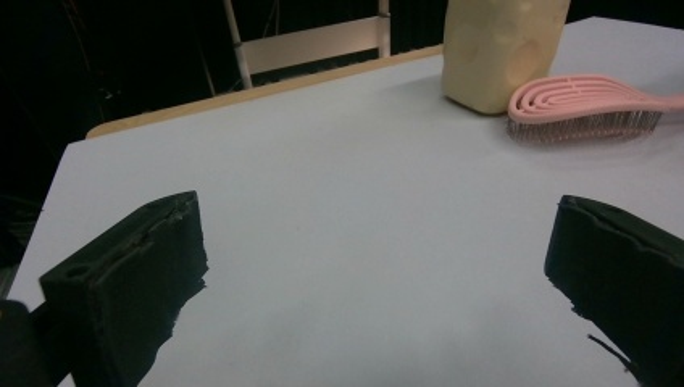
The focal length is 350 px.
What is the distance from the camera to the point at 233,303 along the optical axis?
0.626 feet

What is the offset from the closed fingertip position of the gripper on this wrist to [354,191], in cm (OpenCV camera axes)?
(-0.1, -1.0, 14.9)

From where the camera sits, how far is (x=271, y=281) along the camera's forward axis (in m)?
0.201

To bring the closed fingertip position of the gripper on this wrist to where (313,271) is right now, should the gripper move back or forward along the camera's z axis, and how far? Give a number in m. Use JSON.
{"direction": "forward", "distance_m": 0.090}

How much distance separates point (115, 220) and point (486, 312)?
25.6 cm

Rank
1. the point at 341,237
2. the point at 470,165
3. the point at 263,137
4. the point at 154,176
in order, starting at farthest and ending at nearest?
the point at 263,137 → the point at 154,176 → the point at 470,165 → the point at 341,237

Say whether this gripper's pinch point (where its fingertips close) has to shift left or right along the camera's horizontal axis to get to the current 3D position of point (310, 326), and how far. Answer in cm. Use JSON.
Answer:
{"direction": "left", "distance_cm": 2.5}

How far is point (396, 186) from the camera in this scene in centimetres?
26.3

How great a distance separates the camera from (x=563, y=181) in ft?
0.824

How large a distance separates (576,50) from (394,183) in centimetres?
38.9

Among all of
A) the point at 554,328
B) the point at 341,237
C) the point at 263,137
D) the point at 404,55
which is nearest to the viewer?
the point at 554,328

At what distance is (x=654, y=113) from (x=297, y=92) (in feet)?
1.139

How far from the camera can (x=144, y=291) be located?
65mm

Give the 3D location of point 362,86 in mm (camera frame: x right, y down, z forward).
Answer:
(24, -132, 429)

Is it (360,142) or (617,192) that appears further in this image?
(360,142)

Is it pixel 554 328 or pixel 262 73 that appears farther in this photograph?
pixel 262 73

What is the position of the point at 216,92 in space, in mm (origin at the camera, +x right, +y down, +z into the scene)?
(-602, -488, 1680)

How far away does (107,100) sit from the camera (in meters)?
1.465

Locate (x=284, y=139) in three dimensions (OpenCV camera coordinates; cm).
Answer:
(-5.5, -5.2, 33.6)

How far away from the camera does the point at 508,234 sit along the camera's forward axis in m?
0.214

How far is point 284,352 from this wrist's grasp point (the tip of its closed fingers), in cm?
9.3

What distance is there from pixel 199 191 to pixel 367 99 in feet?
0.698

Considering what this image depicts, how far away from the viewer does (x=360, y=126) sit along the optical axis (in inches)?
13.52

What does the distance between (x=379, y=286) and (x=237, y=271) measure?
3.32 inches

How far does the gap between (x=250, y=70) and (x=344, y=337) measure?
5.627 feet

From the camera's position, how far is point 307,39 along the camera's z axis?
171.2 centimetres

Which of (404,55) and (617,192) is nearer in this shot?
(617,192)
